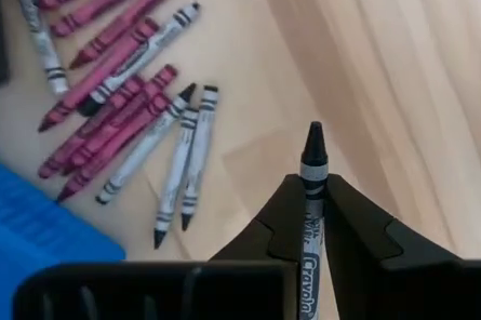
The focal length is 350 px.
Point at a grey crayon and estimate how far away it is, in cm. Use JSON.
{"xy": [210, 98], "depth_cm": 20.6}
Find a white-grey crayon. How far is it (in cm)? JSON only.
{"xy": [190, 116], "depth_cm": 20.6}
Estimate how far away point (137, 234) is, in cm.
22.1
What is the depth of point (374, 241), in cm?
6.6
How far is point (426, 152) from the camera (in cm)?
23.2
